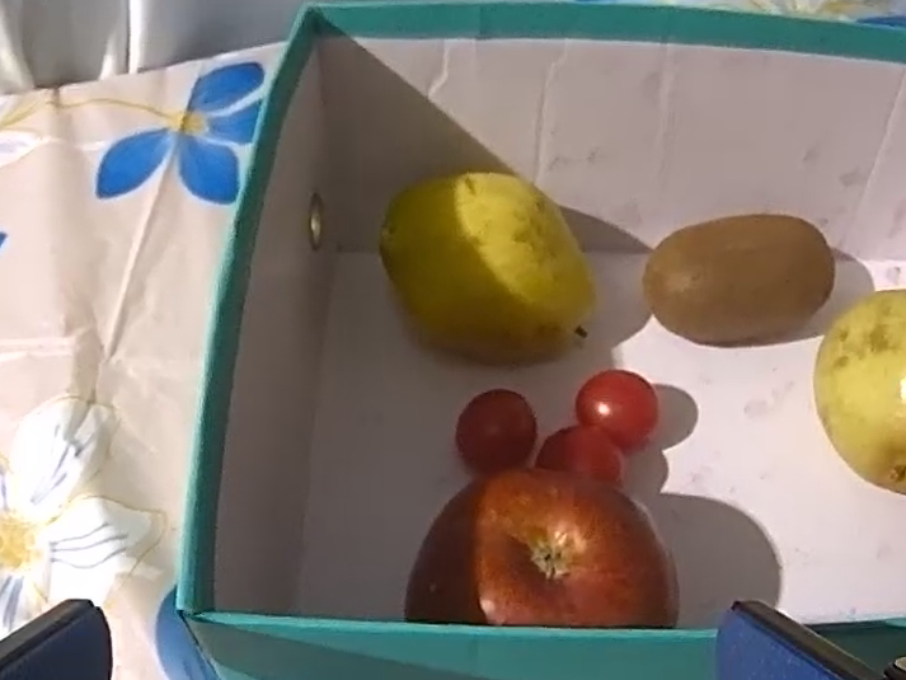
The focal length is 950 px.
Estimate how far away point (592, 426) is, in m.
0.285
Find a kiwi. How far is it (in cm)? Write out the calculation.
Location: (728, 281)
Opposite edges: (728, 217), (751, 343)
Size in pixels = √((751 − 728)² + (343 − 217)²) = 128 px
Actual size ≈ 4.4 cm
Distance = focal length × actual size / size in pixels = 950 × 4.4 / 128 = 32.7 cm
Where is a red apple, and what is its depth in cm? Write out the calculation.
Location: (531, 545)
Opposite edges: (423, 543), (669, 551)
Size in pixels = √((669 − 423)² + (551 − 543)²) = 246 px
Actual size ≈ 6.1 cm
Distance = focal length × actual size / size in pixels = 950 × 6.1 / 246 = 23.6 cm
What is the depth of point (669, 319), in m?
0.321
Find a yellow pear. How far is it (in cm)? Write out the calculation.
Location: (482, 258)
Opposite edges: (443, 177), (532, 362)
Size in pixels = √((532 − 443)² + (362 − 177)²) = 205 px
Actual size ≈ 6.7 cm
Distance = focal length × actual size / size in pixels = 950 × 6.7 / 205 = 31.0 cm
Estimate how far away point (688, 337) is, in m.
0.324
